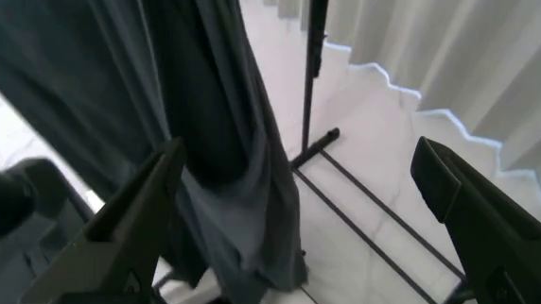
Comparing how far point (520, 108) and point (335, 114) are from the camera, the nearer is point (520, 108).
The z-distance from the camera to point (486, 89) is 1126 mm.
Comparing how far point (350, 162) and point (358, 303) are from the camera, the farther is point (350, 162).
